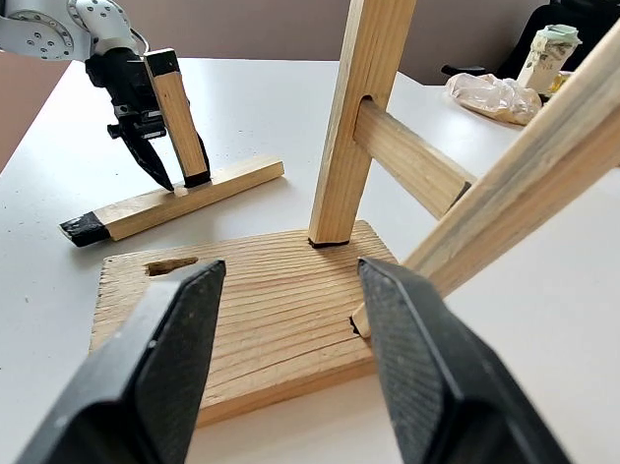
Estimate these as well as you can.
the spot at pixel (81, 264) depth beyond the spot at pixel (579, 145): 15.5cm
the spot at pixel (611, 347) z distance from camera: 24.0cm
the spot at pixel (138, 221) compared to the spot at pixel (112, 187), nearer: the spot at pixel (138, 221)
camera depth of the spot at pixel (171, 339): 6.4cm
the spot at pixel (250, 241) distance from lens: 25.7cm
